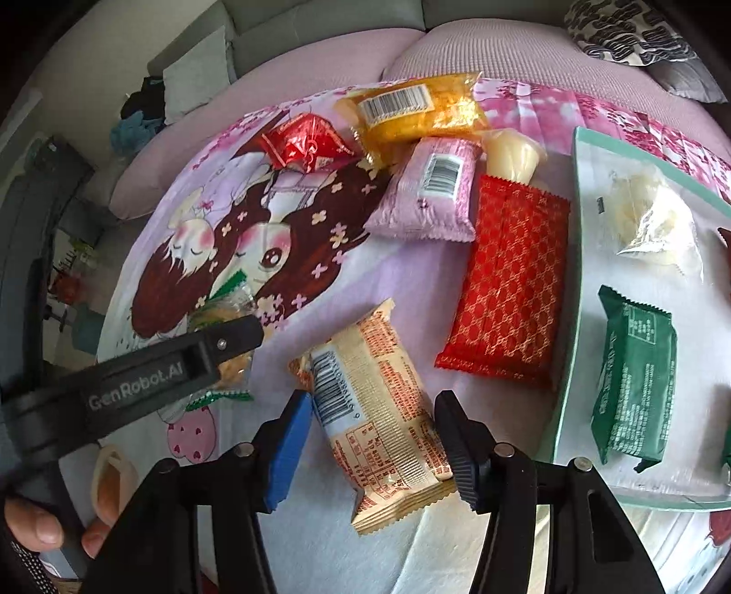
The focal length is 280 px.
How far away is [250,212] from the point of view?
0.233 meters

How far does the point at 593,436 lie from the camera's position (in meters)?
0.092

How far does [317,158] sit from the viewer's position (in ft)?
0.707

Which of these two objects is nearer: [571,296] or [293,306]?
[571,296]

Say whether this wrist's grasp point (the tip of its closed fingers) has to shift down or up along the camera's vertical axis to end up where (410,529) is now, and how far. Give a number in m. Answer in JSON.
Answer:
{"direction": "down", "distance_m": 0.066}

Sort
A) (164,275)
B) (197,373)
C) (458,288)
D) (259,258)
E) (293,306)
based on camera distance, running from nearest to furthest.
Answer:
(197,373) → (458,288) → (293,306) → (259,258) → (164,275)

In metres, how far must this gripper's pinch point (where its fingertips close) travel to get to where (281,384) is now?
0.065

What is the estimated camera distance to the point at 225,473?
6.4 cm

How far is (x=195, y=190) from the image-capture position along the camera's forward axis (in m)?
0.285

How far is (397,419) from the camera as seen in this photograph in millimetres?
111

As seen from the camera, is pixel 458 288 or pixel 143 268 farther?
pixel 143 268

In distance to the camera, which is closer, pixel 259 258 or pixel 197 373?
pixel 197 373

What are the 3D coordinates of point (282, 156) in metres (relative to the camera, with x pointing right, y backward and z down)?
(-0.071, -0.189, -0.132)

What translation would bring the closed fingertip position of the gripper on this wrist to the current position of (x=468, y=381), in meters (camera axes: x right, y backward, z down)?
(0.047, -0.001, -0.007)

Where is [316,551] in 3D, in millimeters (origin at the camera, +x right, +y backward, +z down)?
(-30, -117, 129)

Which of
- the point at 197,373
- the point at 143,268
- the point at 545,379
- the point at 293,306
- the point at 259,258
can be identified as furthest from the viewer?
the point at 143,268

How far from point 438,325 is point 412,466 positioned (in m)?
0.073

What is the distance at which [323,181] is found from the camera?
0.215 meters

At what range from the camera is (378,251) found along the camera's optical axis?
0.566 ft

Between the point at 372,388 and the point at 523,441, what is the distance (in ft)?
0.256

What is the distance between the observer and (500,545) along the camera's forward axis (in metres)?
0.041

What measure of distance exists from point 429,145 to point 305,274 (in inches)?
4.75

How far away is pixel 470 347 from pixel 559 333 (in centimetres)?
4.8

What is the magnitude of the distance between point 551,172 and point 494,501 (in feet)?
0.684

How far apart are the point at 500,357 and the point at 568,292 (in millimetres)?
55

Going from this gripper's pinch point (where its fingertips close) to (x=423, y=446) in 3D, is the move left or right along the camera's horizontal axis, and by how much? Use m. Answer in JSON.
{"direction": "right", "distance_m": 0.021}

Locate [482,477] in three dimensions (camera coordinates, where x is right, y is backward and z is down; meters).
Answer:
(0.032, -0.068, 0.045)
